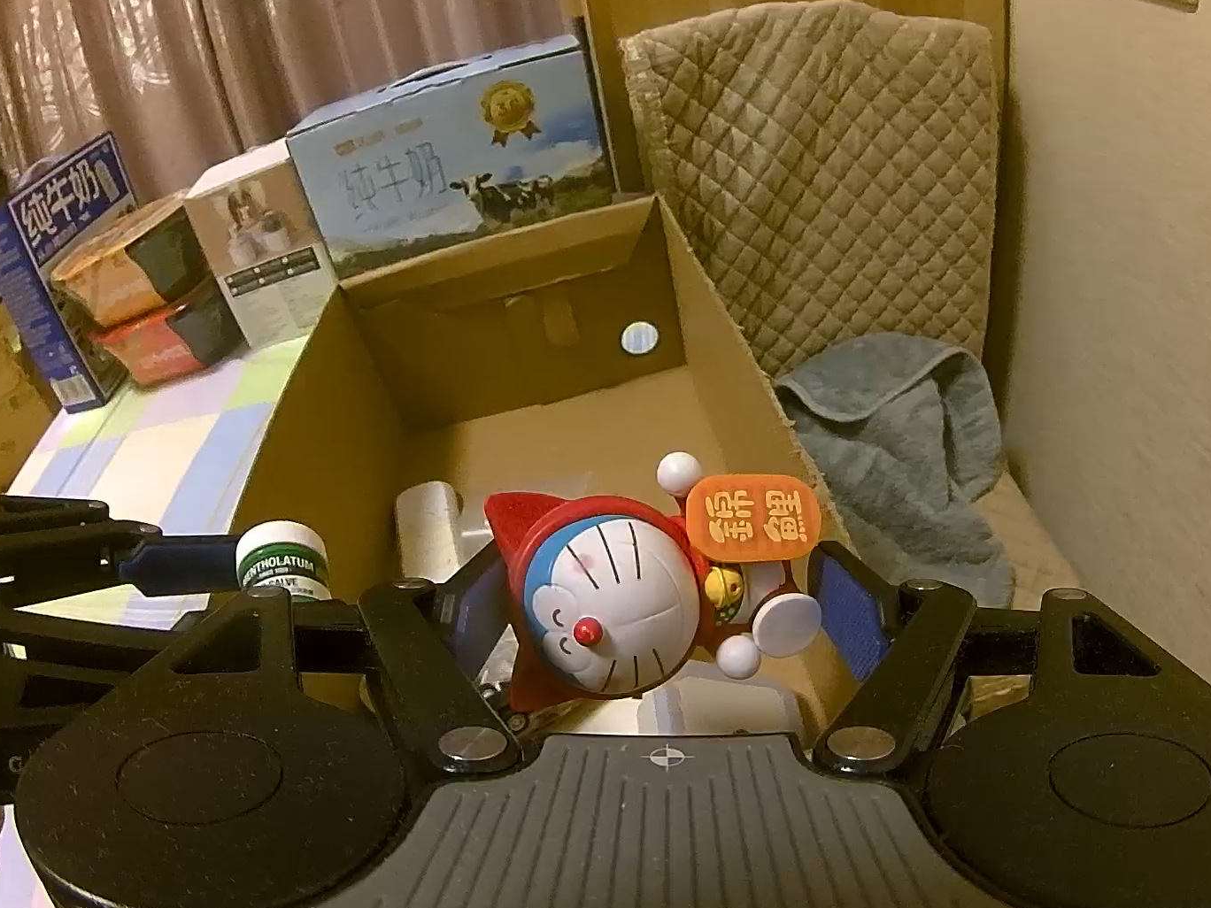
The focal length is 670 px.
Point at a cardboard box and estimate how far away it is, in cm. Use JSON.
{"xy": [478, 366], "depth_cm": 42.0}
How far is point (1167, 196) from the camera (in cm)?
47.0
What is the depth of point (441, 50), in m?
1.254
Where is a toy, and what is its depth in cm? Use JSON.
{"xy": [620, 586], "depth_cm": 11.2}
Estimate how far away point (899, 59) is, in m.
0.595
